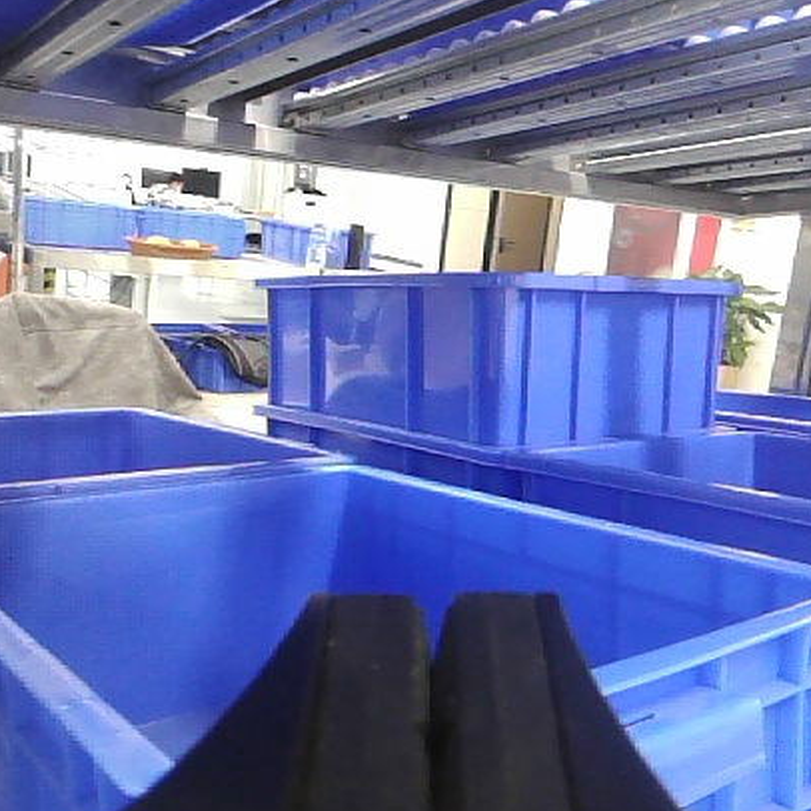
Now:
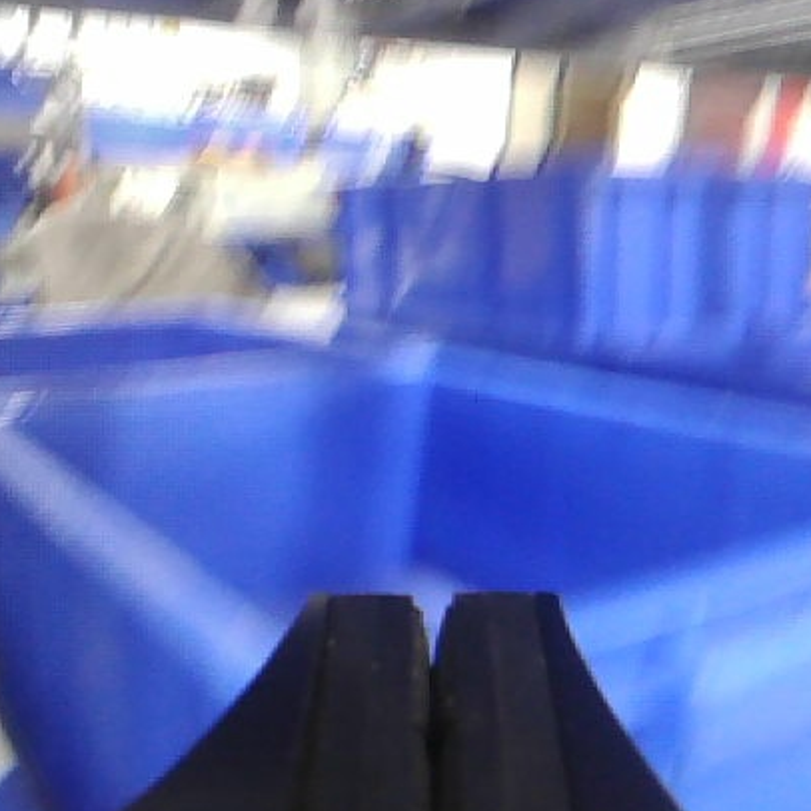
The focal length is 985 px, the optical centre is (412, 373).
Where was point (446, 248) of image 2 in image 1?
[371, 349]
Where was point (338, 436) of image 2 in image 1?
[255, 544]
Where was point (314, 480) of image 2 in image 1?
[230, 589]
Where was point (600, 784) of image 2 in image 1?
on the gripper
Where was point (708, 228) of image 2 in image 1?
[618, 340]
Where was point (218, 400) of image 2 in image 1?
[134, 510]
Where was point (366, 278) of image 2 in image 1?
[292, 379]
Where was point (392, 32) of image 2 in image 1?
[322, 148]
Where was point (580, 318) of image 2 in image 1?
[496, 424]
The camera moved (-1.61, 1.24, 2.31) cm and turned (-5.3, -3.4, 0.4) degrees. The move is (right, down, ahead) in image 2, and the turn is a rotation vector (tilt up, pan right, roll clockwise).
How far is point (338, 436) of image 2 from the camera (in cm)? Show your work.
Match in image 1: (255, 544)
Lens distortion: small
Without the rotation = (255, 544) rotated by (5.3, 3.4, -0.4) degrees = (317, 451)
Shift in x = 317 - 338 = -21 px
Pixels from centre = 317 - 412 = -95 px
Depth = (focal length * move right - pixels from centre * move ahead) / shift = (985 * (-1.61) - (-95) * 2.31) / (-21) = (-1585.85 - (-219.45)) / (-21) = -1366.4 / (-21) = 65.1 cm
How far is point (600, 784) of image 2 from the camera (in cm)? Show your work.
Match in image 1: it moves with the camera, so can't triangulate
Estimated depth: about 8.1 cm
